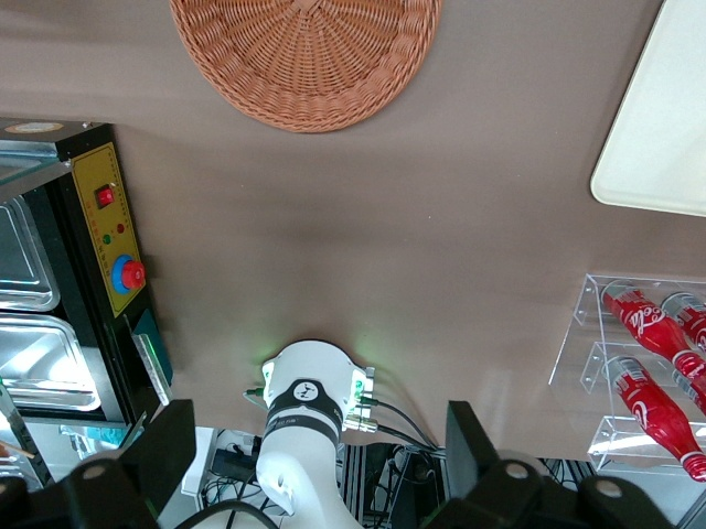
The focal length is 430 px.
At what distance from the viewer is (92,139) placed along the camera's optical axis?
0.539 m

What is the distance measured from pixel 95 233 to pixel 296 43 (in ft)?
1.154

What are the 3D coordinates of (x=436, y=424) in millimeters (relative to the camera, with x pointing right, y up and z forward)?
(158, -305, 842)

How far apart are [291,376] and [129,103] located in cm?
45.4

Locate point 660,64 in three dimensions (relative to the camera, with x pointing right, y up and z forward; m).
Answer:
(0.364, 0.247, 0.510)

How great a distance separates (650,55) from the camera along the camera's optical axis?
50.6cm

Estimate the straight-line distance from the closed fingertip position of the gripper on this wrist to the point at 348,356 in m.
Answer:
0.595

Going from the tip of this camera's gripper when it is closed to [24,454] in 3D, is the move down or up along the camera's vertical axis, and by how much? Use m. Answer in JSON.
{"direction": "down", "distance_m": 0.177}

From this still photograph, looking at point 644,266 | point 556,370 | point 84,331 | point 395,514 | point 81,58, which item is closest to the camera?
point 81,58

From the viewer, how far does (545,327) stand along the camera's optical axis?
2.335 ft

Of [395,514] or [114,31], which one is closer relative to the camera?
[114,31]

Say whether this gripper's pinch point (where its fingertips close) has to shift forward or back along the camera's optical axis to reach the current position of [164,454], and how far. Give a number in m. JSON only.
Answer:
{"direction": "back", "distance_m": 0.038}

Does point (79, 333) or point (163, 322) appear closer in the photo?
point (79, 333)

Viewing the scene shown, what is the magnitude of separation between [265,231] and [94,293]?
0.807 feet

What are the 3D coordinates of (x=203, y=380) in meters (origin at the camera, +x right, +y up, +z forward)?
(-0.293, -0.212, 0.819)

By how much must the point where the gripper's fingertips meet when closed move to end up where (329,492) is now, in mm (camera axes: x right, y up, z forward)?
(-21, -219, 357)

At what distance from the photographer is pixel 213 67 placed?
0.490 m

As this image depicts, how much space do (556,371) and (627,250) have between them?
24.2cm

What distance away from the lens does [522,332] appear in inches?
28.29

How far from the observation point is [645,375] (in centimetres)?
59.3

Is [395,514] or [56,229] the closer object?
[56,229]

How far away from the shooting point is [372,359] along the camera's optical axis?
769 millimetres

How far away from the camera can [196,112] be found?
0.569 meters

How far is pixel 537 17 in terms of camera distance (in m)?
0.494

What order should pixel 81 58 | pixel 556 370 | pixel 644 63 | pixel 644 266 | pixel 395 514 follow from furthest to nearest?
pixel 395 514 → pixel 556 370 → pixel 644 266 → pixel 81 58 → pixel 644 63

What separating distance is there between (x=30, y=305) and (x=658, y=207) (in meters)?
0.900

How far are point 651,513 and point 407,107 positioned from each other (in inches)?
20.90
